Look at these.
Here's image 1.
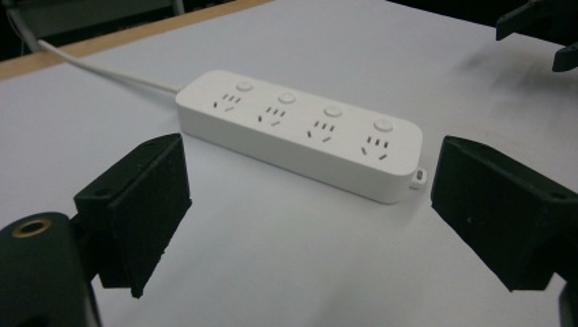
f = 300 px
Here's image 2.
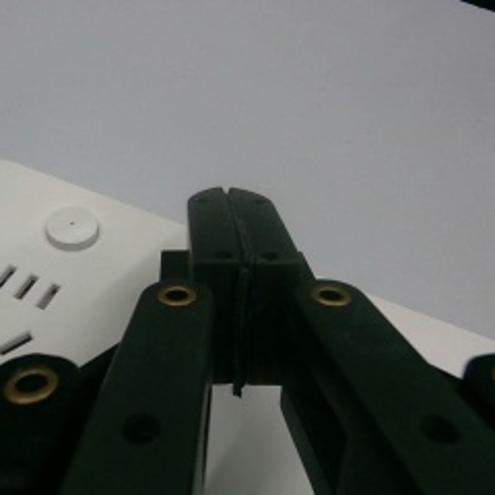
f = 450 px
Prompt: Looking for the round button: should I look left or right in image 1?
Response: Right.

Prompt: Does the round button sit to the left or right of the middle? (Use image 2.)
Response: Left.

